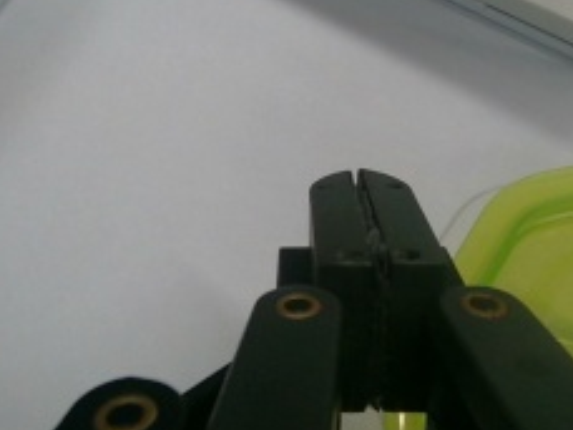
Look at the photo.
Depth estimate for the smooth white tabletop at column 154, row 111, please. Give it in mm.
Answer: ~201 mm
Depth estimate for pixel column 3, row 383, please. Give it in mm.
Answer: ~162 mm
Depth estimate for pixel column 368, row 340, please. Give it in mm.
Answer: ~81 mm
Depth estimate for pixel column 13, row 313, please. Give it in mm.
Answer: ~170 mm
